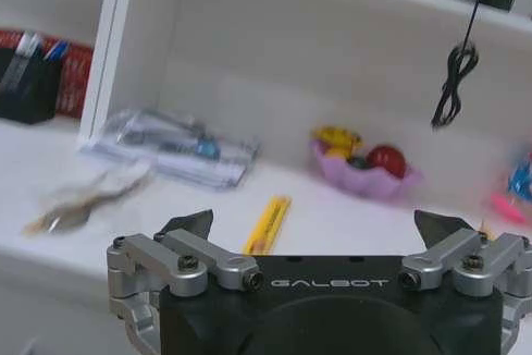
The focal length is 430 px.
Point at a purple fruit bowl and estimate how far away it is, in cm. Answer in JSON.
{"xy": [372, 183], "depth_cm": 71.6}
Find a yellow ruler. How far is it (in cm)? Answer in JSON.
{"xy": [259, 245], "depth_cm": 44.6}
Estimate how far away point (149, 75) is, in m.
0.808
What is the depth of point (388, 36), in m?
0.874
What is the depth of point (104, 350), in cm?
35.8
